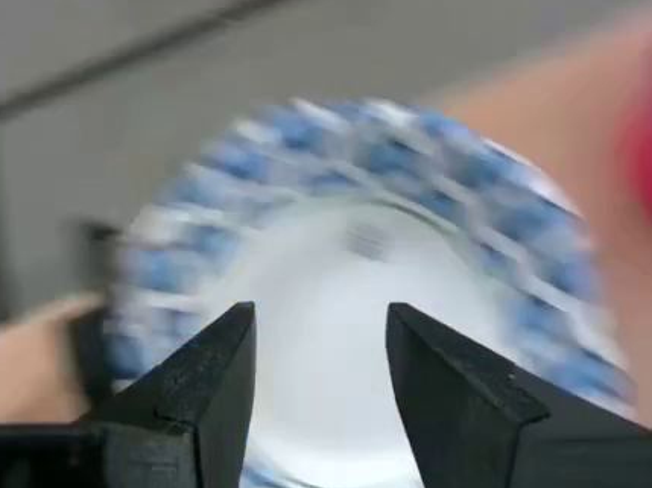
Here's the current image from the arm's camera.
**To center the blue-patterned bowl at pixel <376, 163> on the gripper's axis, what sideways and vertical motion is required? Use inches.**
right: 1.3 inches, then up: 0.5 inches

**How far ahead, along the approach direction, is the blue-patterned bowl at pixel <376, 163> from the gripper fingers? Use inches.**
~4.5 inches

